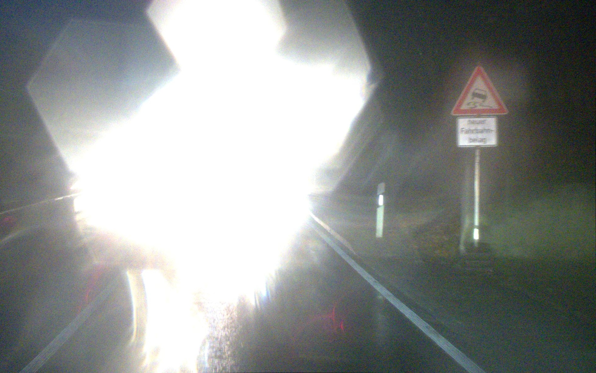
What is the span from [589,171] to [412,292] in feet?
15.5

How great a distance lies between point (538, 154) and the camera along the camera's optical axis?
18.8m

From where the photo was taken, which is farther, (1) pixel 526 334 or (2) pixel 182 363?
(1) pixel 526 334

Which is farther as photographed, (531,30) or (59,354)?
(531,30)

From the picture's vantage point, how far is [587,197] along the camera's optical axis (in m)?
16.4

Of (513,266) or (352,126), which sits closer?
(513,266)

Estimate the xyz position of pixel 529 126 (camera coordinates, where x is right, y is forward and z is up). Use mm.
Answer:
(4267, 19411, 1026)

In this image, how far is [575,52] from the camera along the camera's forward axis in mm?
18304

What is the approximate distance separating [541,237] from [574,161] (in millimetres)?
1318

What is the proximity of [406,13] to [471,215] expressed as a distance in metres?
13.9

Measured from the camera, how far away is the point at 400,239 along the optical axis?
19845mm

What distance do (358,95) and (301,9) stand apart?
876 cm

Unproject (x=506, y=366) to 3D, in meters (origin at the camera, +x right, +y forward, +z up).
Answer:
(1.67, 8.45, -1.45)

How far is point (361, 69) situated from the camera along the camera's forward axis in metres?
49.5

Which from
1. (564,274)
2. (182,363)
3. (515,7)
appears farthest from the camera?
(515,7)

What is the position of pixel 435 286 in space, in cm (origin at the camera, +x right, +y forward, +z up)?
(184, 1402, -135)

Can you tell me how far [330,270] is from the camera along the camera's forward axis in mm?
49839

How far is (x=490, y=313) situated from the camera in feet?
37.6

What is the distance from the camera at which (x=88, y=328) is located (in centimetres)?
1055

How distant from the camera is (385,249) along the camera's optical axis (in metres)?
18.6

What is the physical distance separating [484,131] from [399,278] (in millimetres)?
2664

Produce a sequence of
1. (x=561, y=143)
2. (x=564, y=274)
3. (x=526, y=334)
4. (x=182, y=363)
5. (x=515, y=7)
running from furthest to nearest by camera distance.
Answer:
(x=515, y=7) > (x=561, y=143) > (x=564, y=274) > (x=526, y=334) > (x=182, y=363)

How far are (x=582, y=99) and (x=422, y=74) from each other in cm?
985
